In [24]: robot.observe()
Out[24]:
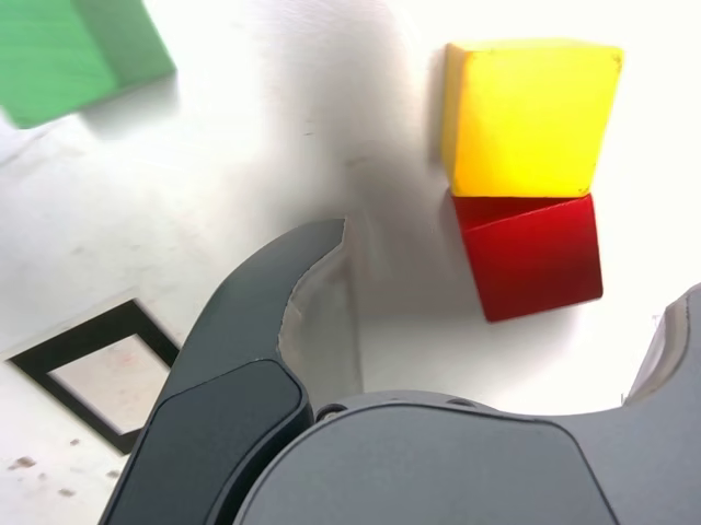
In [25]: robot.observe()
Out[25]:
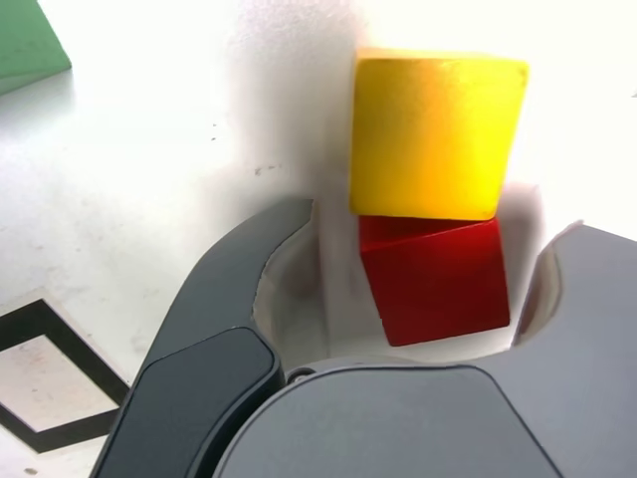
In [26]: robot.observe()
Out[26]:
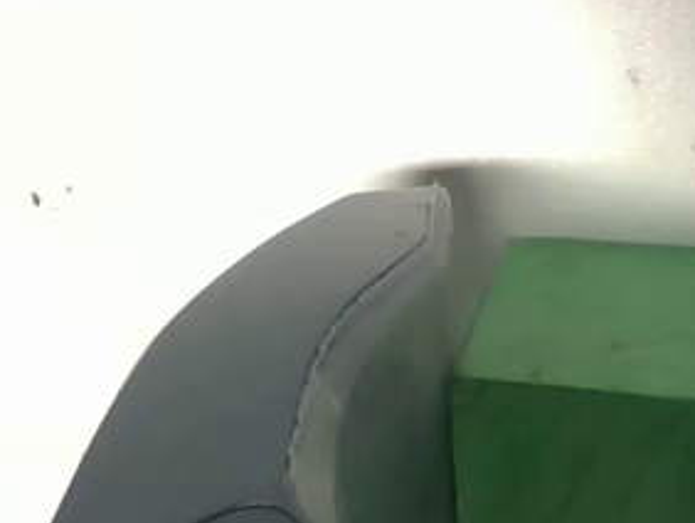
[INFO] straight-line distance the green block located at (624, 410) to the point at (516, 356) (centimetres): 1.5
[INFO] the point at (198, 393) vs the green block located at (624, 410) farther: green block located at (624, 410)
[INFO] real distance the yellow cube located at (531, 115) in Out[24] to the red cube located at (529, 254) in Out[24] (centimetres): 4.4
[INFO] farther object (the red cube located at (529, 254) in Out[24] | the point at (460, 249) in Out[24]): point at (460, 249) in Out[24]
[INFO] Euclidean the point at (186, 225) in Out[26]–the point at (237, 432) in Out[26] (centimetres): 9.0
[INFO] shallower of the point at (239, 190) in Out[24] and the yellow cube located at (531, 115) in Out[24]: yellow cube located at (531, 115) in Out[24]
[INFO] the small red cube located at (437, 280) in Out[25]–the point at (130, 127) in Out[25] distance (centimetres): 12.1
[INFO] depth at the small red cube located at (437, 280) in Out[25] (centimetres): 11.6
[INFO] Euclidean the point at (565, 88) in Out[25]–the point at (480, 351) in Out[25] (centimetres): 11.7
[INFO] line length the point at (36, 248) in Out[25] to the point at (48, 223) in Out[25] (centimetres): 1.7
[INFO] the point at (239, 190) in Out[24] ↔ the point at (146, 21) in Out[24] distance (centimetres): 6.7
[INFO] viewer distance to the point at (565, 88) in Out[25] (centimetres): 12.4
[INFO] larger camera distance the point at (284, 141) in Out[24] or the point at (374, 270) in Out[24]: point at (374, 270) in Out[24]
